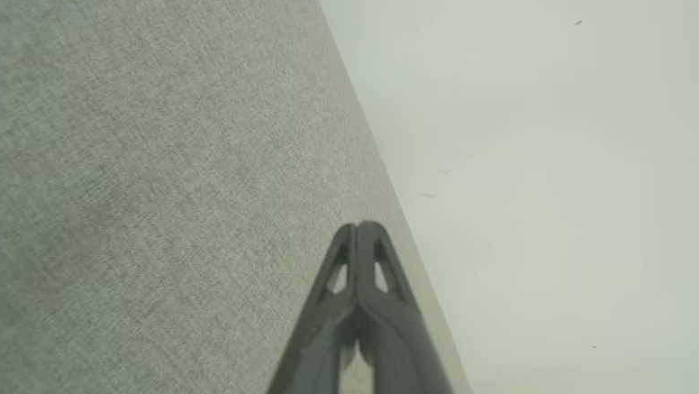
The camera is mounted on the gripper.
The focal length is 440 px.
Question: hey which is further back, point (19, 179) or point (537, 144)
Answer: Point (537, 144)

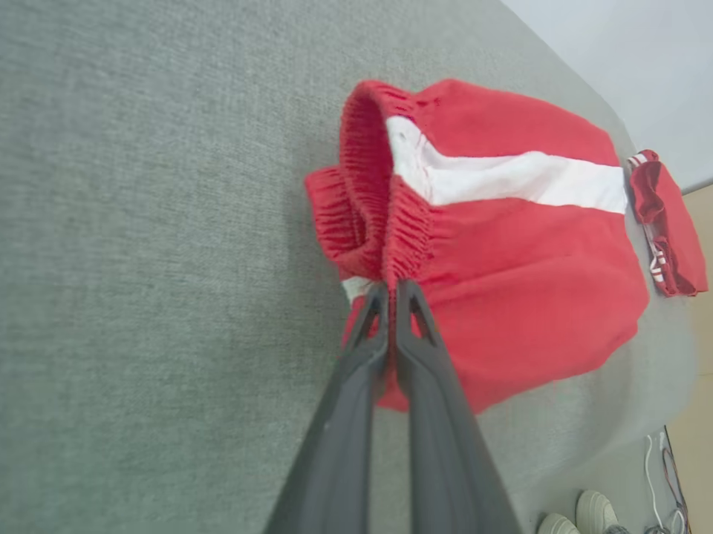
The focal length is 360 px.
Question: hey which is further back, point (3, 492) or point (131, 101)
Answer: Point (131, 101)

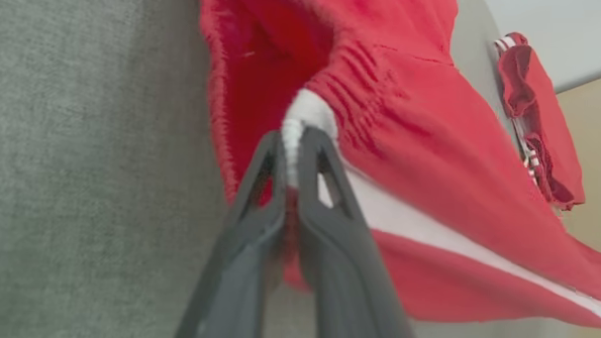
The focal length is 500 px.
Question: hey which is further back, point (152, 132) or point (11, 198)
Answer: Point (152, 132)

